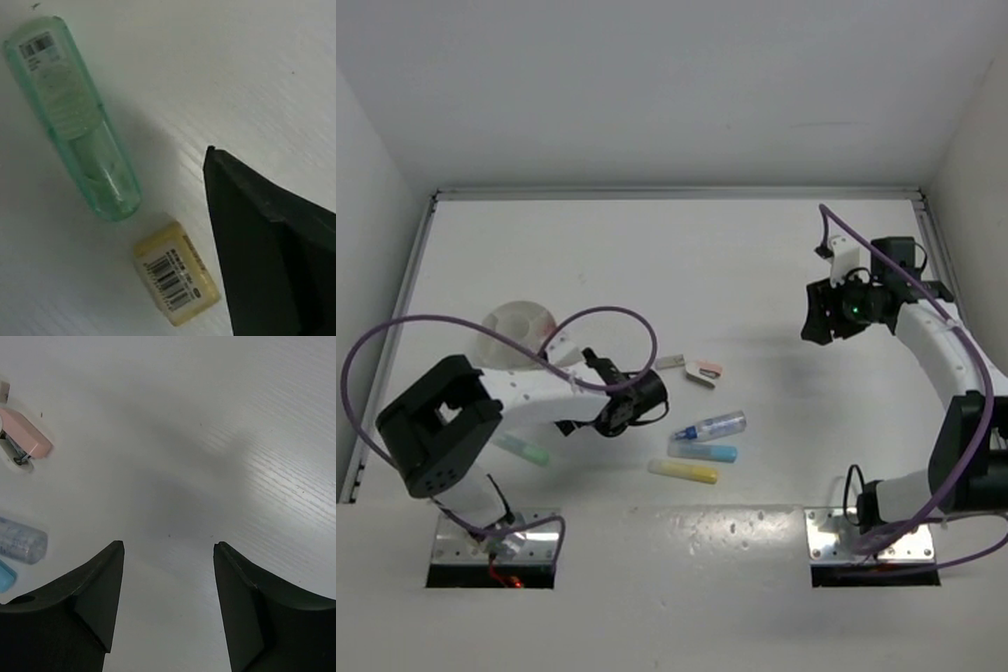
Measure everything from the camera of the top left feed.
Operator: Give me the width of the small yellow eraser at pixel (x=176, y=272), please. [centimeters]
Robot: About 2.4 cm.
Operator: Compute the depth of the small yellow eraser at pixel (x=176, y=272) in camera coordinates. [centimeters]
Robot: About 18.2 cm.
